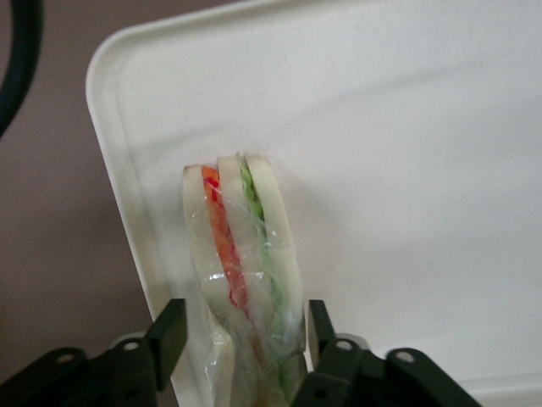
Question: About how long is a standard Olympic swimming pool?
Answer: 50 metres

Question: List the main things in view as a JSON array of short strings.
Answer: ["wrapped sandwich", "white tray", "black gripper fingers", "brownish surface", "black curved object"]

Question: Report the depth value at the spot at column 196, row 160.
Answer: 19.1 cm

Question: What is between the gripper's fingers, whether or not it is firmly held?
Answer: The lower end of a wrapped sandwich

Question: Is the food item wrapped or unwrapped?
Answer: Wrapped in clear plastic

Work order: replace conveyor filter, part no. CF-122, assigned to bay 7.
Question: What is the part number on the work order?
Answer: The part number is CF-122.

